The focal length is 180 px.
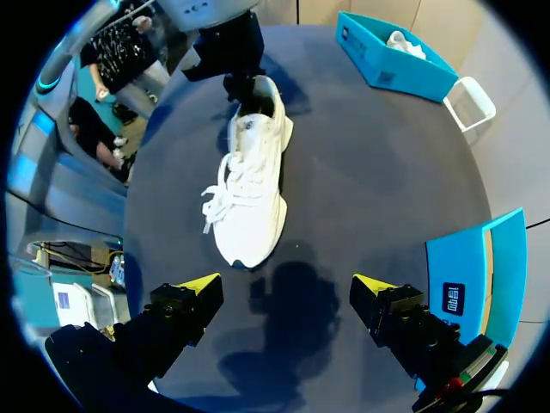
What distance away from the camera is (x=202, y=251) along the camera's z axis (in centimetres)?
28.1

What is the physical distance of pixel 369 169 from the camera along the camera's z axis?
305mm

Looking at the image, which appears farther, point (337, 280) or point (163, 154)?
point (163, 154)

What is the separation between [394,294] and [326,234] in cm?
20.5

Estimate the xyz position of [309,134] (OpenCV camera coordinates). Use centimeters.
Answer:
(4.3, -14.9, 32.7)

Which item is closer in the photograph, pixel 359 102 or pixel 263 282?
pixel 263 282

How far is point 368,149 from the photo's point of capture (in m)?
0.316

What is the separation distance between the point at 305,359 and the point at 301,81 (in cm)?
59.5

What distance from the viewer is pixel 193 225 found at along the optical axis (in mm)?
292

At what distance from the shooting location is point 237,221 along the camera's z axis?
23.0cm

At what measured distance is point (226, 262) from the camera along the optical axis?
27.6 centimetres

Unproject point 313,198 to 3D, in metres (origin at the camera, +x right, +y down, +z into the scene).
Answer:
(0.043, -0.022, 0.296)

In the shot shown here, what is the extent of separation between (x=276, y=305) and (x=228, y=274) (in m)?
0.091

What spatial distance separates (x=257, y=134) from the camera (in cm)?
24.0

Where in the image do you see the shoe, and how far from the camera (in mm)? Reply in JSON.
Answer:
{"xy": [253, 181], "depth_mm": 237}

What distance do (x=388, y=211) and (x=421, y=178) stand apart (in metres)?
0.122

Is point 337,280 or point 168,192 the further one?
point 168,192

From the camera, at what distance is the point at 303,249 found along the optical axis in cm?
27.6
